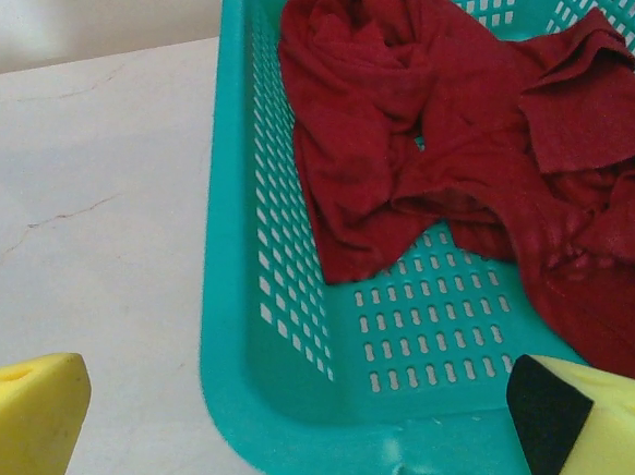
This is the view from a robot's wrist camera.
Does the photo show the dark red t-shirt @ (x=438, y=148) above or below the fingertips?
Above.
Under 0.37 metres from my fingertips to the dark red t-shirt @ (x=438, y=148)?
Yes.
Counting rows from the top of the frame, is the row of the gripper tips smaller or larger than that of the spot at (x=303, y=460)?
Smaller.
